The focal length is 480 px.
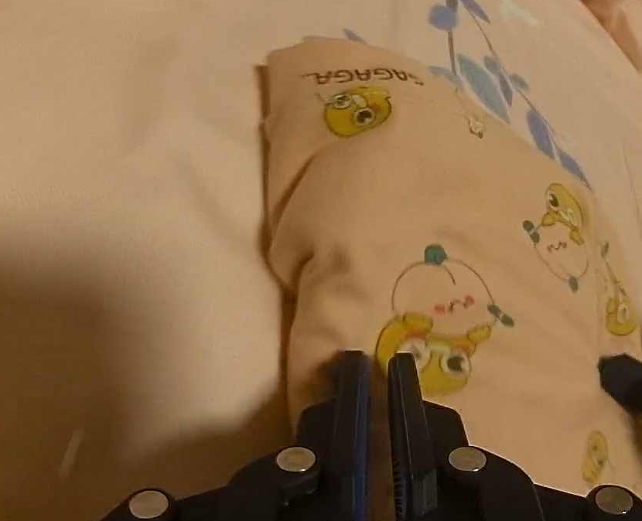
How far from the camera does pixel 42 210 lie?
109 mm

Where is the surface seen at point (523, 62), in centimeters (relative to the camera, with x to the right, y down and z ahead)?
(13.7, -13.7, 28.9)

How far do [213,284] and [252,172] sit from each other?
0.129ft

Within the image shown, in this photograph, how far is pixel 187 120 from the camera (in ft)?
0.459

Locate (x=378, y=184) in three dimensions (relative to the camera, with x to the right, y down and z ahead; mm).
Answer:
(17, -22, 137)

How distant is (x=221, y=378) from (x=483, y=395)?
0.079 m

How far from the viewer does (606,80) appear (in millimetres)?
376

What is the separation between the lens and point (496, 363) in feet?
0.479

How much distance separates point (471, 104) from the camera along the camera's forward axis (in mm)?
174

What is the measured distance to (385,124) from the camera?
142 mm

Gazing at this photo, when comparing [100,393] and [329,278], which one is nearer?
[100,393]

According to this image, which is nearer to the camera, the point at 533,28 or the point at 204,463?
the point at 204,463

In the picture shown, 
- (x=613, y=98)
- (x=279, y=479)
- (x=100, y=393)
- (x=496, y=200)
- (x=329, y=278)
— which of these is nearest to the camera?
(x=279, y=479)

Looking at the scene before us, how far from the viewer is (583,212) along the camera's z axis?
0.661 feet

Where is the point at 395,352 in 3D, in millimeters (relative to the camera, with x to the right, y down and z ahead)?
(20, 25, 129)

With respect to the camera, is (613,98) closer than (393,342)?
No

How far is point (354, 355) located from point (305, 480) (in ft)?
0.151

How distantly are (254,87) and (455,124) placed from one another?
72mm

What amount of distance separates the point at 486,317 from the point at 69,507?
0.441 feet

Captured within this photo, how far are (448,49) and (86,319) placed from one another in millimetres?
225

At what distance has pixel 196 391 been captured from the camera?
0.116 metres

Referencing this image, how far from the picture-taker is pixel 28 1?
0.119 m

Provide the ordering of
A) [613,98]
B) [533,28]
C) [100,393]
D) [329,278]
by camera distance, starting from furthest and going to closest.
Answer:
[613,98]
[533,28]
[329,278]
[100,393]
